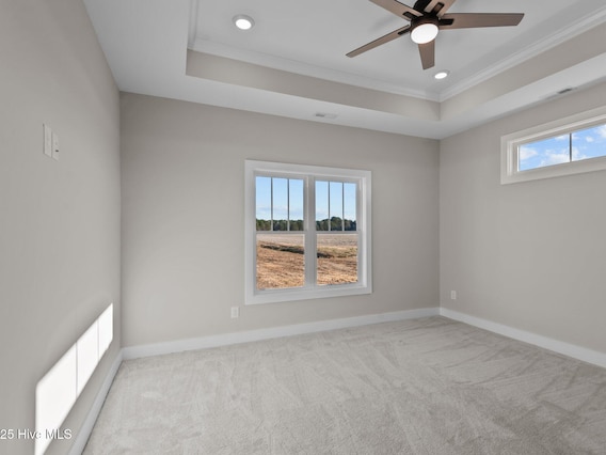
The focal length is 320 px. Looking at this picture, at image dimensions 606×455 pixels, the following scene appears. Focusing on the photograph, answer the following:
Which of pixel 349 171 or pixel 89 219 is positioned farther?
pixel 349 171

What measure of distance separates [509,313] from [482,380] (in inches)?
57.7

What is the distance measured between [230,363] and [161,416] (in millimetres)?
869

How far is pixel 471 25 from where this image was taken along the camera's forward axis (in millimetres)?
2169

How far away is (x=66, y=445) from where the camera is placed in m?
1.69

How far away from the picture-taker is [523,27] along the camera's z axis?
2622mm

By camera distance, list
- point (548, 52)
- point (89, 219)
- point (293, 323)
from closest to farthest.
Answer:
1. point (89, 219)
2. point (548, 52)
3. point (293, 323)

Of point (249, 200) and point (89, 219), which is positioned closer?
point (89, 219)

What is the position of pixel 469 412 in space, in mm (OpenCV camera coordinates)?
(1155, 1277, 2137)

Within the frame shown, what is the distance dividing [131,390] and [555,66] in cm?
447

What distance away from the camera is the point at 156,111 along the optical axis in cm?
331

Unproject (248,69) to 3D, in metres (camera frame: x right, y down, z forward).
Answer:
(-0.53, -1.52, 3.08)

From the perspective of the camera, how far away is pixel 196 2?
2.41m

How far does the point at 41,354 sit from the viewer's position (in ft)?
4.47

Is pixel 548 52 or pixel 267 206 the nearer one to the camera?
pixel 548 52

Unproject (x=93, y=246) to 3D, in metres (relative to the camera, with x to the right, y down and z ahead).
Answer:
(-1.41, 0.13, 2.20)

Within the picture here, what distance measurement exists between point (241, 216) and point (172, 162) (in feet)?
2.96

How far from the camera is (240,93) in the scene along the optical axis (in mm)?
3198

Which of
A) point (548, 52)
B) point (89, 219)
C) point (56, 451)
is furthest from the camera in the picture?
point (548, 52)

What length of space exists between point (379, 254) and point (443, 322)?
1276 mm

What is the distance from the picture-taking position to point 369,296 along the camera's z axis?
13.9 feet

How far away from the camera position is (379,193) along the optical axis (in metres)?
4.33

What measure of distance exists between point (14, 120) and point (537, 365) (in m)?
3.99
